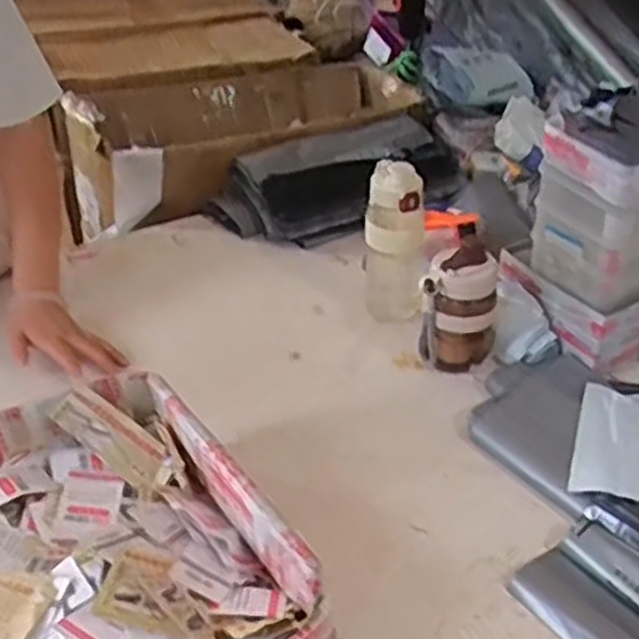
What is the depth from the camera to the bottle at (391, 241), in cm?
114.8
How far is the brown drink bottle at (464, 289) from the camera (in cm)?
108.8
